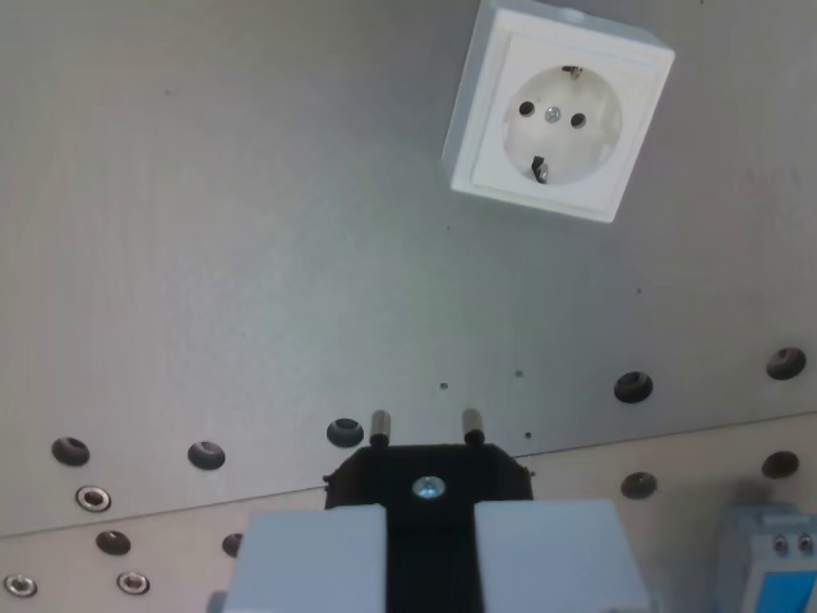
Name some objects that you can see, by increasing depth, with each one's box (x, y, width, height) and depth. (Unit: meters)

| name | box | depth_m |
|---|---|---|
| white power socket | [443, 0, 231, 222] | 0.274 |
| metal screw | [774, 535, 14, 21] | 0.370 |
| metal screw | [75, 485, 36, 27] | 0.403 |
| metal screw | [116, 571, 33, 24] | 0.431 |
| metal screw | [4, 575, 33, 23] | 0.433 |

